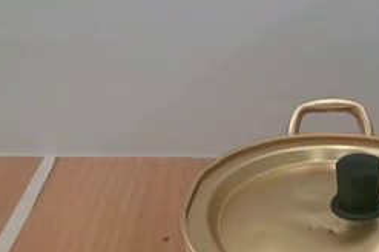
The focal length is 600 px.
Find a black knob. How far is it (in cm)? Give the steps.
Location: (358, 186)
Edges: (359, 153), (359, 221)
Apparent size = 221 - 153 = 68 px
Physical size ≈ 3.3 cm
Distance from the camera = focal length * physical size / apparent size = 600 * 3.3 / 68 = 29.1 cm
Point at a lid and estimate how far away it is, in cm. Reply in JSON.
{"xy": [281, 228], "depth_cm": 27.8}
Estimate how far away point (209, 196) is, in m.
0.301
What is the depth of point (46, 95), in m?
0.460
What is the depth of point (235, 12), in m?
0.434
